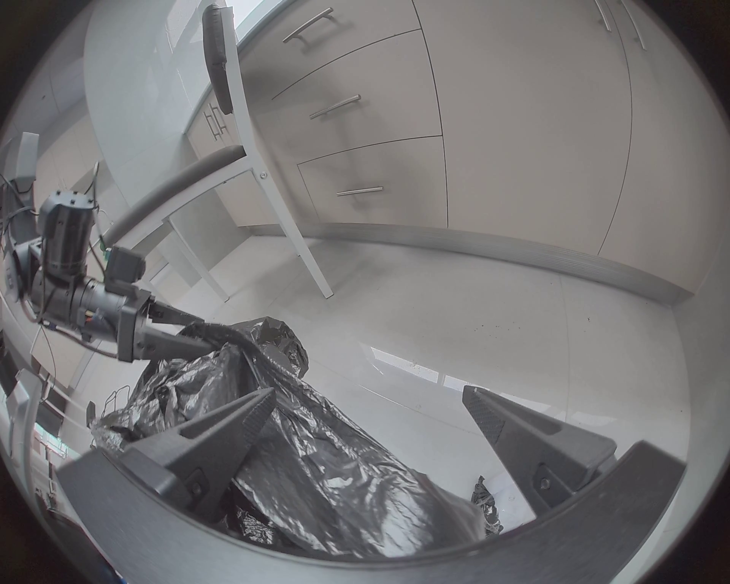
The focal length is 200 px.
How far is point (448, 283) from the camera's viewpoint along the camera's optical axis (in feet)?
1.608

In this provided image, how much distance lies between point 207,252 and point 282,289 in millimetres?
771

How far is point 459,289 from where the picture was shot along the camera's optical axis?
1.527 ft

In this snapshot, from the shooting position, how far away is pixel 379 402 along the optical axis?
33.2 centimetres

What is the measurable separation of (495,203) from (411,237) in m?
0.290

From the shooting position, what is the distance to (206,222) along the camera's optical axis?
0.930 m

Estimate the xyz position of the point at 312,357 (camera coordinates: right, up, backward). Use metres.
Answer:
(-0.122, -0.153, -0.438)

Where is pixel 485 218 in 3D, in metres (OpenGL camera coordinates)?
(0.276, 0.167, -0.394)

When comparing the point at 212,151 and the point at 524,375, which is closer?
the point at 524,375

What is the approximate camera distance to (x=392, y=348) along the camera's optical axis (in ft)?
1.329

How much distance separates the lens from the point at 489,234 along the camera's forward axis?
16.34 inches

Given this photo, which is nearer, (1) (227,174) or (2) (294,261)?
(1) (227,174)

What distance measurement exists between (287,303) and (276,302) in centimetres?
4.9

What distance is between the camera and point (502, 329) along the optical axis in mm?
362

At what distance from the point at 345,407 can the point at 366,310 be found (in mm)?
236

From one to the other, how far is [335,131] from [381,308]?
468 mm

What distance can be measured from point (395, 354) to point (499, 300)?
27.5 centimetres

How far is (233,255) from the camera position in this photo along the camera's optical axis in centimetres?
105.2

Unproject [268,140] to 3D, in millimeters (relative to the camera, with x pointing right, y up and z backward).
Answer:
(-325, 504, -518)

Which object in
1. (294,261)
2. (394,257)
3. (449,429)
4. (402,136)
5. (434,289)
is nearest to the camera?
(449,429)

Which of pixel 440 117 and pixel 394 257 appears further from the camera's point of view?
pixel 394 257

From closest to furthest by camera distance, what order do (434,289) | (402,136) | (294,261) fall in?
(402,136)
(434,289)
(294,261)

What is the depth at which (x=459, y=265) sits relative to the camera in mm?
523
